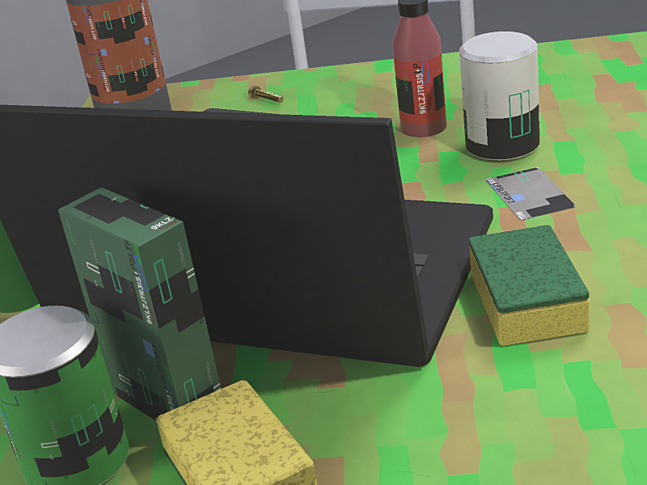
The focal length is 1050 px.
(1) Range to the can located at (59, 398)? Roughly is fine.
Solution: 660mm from the camera.
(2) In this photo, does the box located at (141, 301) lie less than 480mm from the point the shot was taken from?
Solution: no
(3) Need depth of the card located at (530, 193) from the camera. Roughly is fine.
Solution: About 971mm.
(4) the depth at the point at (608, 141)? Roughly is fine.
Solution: 1043mm, roughly.
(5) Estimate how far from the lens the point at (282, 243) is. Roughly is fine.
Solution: The camera is 735mm from the point at (282, 243).
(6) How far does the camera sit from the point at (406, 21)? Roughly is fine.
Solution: 1054mm from the camera.
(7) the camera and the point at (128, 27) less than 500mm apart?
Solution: no
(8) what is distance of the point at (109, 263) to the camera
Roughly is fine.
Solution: The depth is 693mm.
